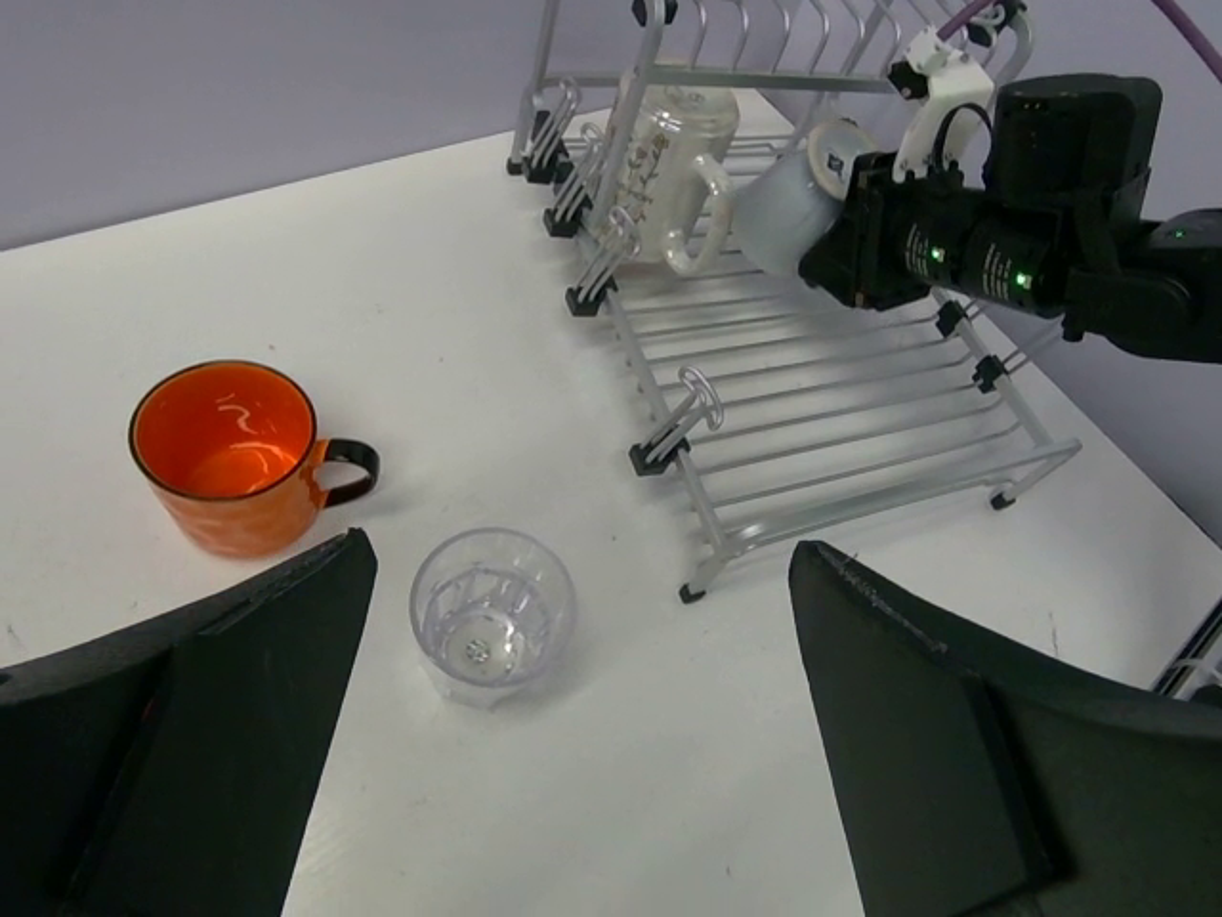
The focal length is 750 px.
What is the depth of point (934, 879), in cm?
8.5
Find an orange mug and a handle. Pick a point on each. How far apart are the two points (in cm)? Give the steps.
Orange mug: at (226, 447), depth ≈ 45.1 cm
Handle: at (684, 266), depth ≈ 55.7 cm
Gap in the image plane ≈ 32.0 cm
Depth gap = 55.7 − 45.1 = 10.6 cm
Straight-line distance = √(gap in the image plane² + depth gap²) = √(32.0² + 10.6²) = 33.7 cm
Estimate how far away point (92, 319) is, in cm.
49.5
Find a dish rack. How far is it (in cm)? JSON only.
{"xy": [808, 415], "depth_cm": 61.1}
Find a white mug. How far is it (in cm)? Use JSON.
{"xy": [791, 205], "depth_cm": 54.5}
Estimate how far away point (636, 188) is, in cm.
52.3
